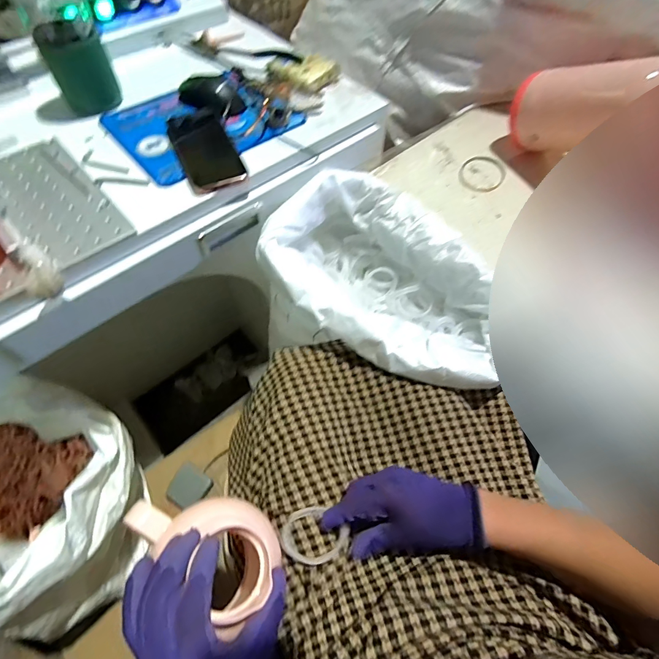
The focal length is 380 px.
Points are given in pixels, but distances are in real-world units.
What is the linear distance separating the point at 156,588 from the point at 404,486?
9.06 inches

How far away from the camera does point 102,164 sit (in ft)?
1.705

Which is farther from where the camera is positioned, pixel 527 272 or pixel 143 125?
pixel 527 272

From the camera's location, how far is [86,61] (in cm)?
55.1

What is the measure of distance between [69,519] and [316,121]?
0.683m

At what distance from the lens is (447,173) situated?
71.6 centimetres

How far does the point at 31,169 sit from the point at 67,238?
0.146 metres

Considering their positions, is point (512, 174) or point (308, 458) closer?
point (308, 458)

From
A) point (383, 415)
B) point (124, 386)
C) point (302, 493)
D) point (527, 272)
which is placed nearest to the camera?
point (302, 493)

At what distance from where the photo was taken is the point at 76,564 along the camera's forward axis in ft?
1.709

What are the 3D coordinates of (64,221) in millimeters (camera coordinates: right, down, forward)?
(-323, -132, 461)

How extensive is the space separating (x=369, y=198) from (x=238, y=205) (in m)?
0.224

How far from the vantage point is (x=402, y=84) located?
31.62 inches

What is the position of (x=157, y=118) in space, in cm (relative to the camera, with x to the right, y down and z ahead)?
(-26.5, -32.4, 58.2)

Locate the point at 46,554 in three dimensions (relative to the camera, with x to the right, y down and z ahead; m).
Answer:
(-0.368, 0.293, 0.493)

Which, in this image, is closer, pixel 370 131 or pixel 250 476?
pixel 250 476

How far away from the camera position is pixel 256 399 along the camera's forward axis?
1.753 ft

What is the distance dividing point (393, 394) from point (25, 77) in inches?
30.30

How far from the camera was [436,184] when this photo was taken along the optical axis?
0.719 meters

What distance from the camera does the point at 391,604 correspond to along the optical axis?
1.118 ft

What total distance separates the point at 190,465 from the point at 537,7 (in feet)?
3.750

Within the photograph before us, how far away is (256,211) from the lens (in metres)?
0.560

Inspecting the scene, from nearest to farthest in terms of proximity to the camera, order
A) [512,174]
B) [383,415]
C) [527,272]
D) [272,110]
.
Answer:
[383,415] → [272,110] → [527,272] → [512,174]
